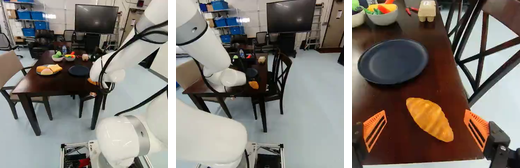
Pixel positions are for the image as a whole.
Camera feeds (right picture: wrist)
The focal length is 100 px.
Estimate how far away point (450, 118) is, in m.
0.260
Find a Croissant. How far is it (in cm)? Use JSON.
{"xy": [429, 119], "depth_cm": 21.7}
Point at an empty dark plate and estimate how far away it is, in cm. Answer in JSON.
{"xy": [393, 62], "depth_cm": 37.6}
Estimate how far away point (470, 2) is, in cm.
52.6
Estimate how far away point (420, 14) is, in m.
0.535
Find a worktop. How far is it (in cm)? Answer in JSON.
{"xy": [371, 92], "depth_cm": 30.7}
